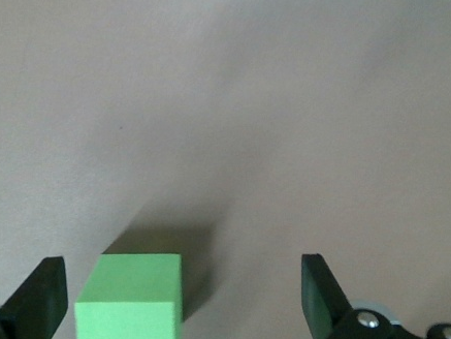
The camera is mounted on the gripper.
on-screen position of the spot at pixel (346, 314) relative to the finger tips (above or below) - Below
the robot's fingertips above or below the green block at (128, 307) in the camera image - Above
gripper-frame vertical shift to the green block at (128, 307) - Down: 0.062 m
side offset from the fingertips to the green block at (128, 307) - Left: 0.038 m
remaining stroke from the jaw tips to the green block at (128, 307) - 0.066 m
